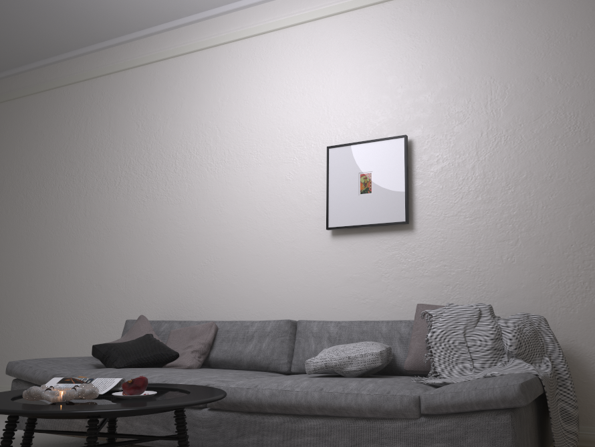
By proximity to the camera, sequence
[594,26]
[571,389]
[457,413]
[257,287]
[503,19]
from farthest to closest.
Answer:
1. [257,287]
2. [503,19]
3. [594,26]
4. [571,389]
5. [457,413]

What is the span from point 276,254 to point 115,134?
6.57ft

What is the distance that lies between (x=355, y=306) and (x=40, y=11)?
350 cm

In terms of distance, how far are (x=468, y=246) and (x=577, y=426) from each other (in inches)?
46.5

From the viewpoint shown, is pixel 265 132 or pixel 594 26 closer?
pixel 594 26

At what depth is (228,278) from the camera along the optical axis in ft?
14.4

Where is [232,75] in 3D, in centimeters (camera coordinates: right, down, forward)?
(-50, -115, 467)

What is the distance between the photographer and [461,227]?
355cm

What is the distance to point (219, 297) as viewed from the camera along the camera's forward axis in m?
4.40

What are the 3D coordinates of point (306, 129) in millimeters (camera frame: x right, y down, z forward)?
(66, -669, 4240)

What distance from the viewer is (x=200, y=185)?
4.66 meters

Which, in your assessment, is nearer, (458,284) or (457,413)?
(457,413)

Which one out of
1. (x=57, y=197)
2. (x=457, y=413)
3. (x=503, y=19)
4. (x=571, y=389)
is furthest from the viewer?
(x=57, y=197)

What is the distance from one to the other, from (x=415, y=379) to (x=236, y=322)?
1541 millimetres

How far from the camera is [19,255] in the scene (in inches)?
223

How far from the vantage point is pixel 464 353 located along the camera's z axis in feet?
9.45

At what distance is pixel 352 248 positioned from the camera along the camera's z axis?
12.8ft

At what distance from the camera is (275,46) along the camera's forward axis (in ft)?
14.7

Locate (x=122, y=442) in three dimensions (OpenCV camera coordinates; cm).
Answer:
(-69, 87, 239)

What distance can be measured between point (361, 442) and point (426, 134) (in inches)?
80.8

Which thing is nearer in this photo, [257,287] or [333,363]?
[333,363]

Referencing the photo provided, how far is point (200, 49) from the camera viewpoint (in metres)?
4.85

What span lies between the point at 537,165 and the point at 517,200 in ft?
0.76
